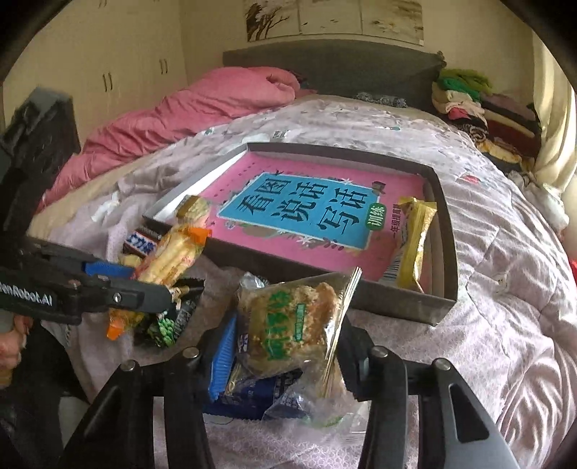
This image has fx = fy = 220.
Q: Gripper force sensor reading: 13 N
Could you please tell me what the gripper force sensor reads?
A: It reads 13 N.
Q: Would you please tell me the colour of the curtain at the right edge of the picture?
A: The curtain is cream.
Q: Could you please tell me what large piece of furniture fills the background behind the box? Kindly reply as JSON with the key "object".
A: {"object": "bed"}
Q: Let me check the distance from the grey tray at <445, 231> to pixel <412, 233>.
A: 0.048 m
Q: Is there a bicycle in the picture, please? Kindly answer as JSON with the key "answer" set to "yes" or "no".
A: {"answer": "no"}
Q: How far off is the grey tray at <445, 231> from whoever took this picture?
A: 0.159 m
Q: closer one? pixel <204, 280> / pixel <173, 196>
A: Pixel <204, 280>
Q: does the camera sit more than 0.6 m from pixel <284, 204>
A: No
